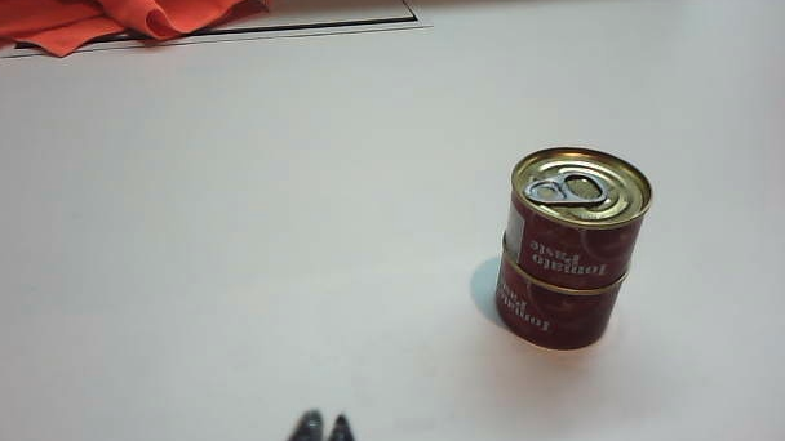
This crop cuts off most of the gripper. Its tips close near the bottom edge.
Question: Robot, is the top can at (580, 187) under 8cm from your finger tips? Yes or no?
Answer: No

